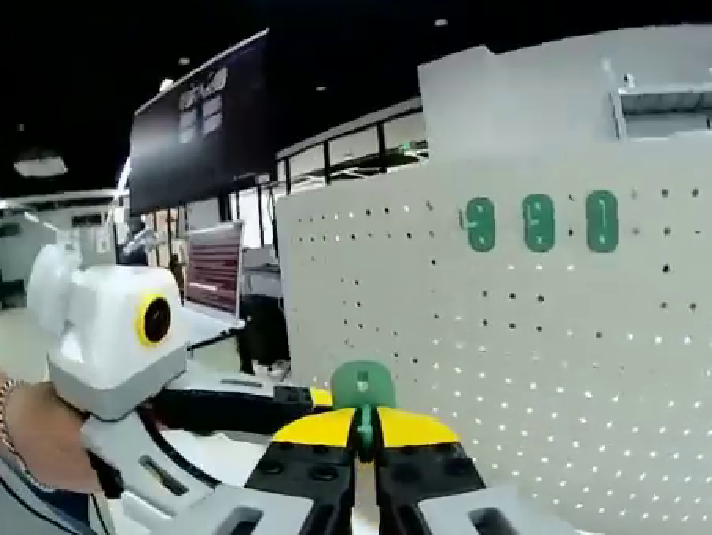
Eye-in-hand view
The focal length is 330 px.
Pixel (192,315) and pixel (406,120): which is further from the camera?
Answer:
Pixel (406,120)
depth of pixel (491,276)
In cm, please.
Answer:
26.5 cm
In terms of depth, which comes first from the camera: the green hook at pixel (363,386) or pixel (219,186)?
Answer:
The green hook at pixel (363,386)
